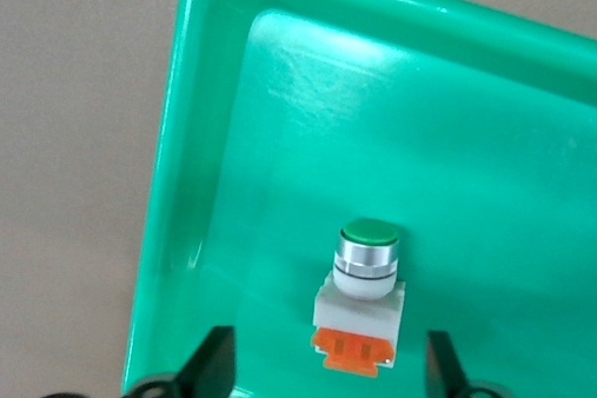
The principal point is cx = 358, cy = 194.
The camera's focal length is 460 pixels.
Starting at the gripper's fingertips, how far do you go along each camera axis (x right, y up, z backward) to get to the green button? Answer in centimetres as x, y, z.
1.3, 4.6, -3.6
